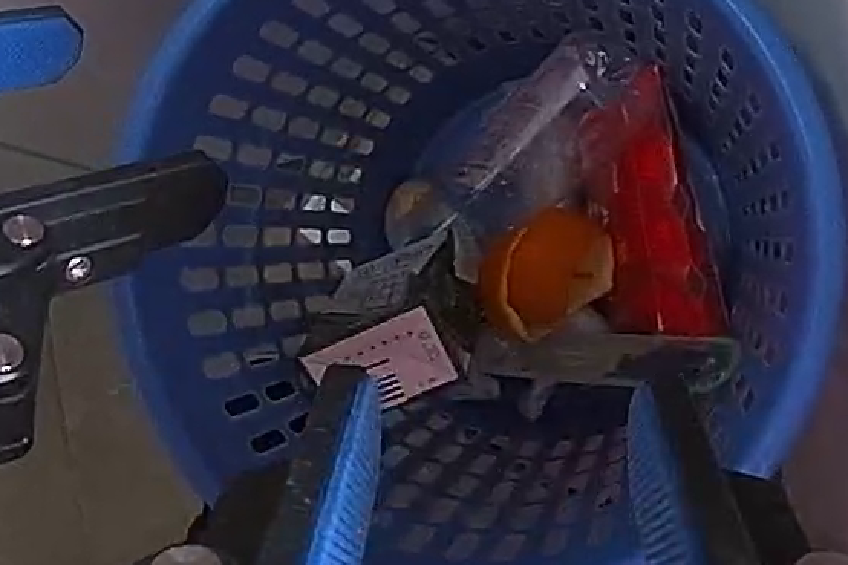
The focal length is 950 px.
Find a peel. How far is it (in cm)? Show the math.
Position in the image: (553, 264)
Opposite edges: (483, 314), (606, 234)
Size in pixels = √((606 − 483)² + (314 − 234)²) = 147 px
Actual size ≈ 7.3 cm
Depth = focal length × actual size / size in pixels = 950 × 7.3 / 147 = 47.2 cm
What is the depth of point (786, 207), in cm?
30.7
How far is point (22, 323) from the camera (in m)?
0.123
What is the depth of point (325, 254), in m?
0.457
